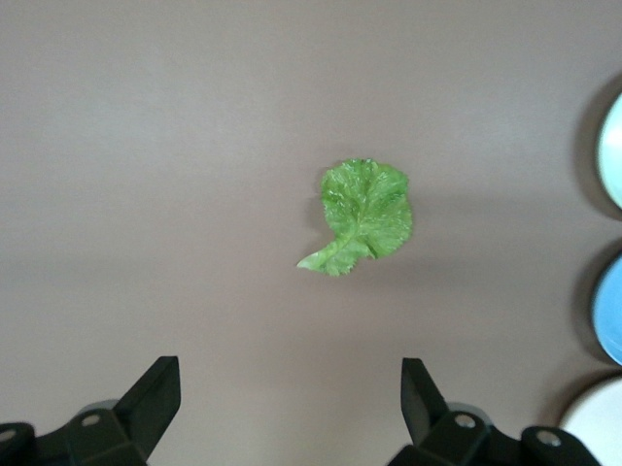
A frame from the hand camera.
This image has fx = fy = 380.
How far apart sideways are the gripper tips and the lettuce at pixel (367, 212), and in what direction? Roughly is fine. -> 76 mm to the right
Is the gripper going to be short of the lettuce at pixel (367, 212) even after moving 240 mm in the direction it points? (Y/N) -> Y
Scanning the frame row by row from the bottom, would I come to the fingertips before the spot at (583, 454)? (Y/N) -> N
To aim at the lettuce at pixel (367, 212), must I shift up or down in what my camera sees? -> Up
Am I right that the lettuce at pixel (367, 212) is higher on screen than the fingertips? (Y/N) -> Y
